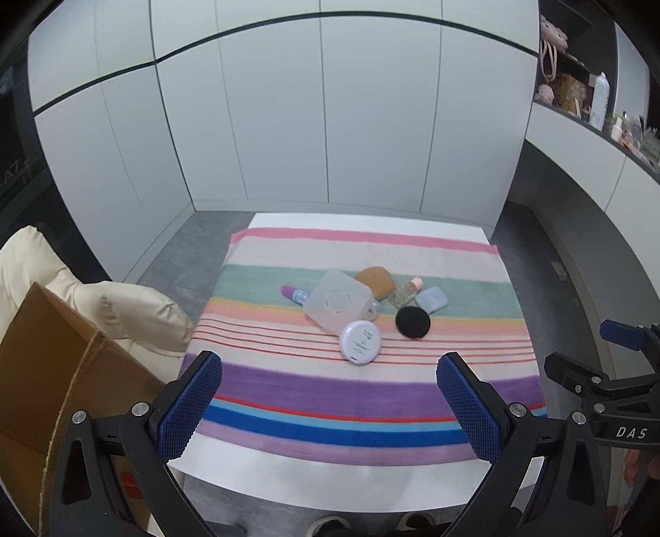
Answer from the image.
Can you tell me which is farther away, pixel (434, 321) or pixel (442, 159)? Tell me briefly. Pixel (442, 159), by depth.
Can you tell me which is farther away, pixel (196, 106) or pixel (372, 80)? Tell me briefly. Pixel (196, 106), by depth.
Can you tell me which is farther away, pixel (488, 285) or pixel (236, 362)? Tell me briefly. Pixel (488, 285), by depth.
